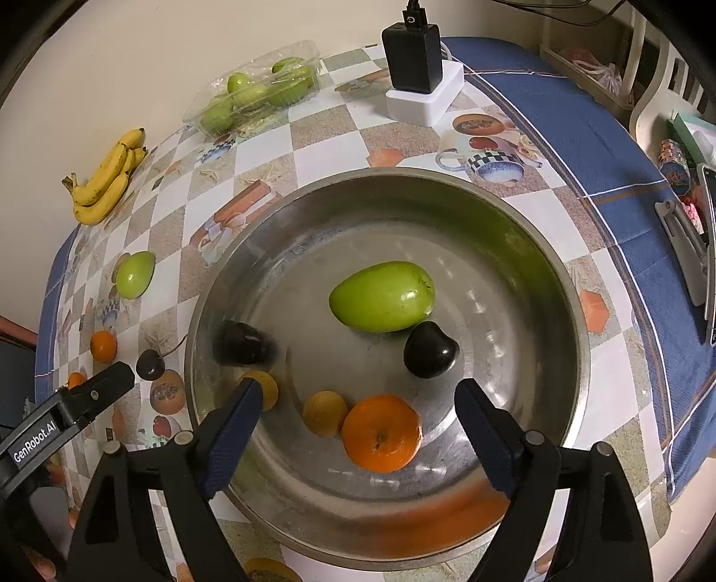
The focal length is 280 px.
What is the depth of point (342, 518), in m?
0.125
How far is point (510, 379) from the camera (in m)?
0.136
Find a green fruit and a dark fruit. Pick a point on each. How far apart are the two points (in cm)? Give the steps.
Green fruit: at (391, 296), depth ~ 13.3 cm
Dark fruit: at (431, 352), depth ~ 13.2 cm
Offset in the image plane ~ 3.4 cm
Depth offset = 13.3 - 13.2 = 0.1 cm
Total distance = sqrt(offset in the image plane**2 + depth offset**2) = sqrt(3.4**2 + 0.1**2) = 3.4 cm
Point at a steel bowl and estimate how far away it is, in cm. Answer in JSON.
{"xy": [505, 296], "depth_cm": 14.8}
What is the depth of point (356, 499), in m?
0.135
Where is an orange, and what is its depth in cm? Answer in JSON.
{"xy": [381, 433], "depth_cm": 11.5}
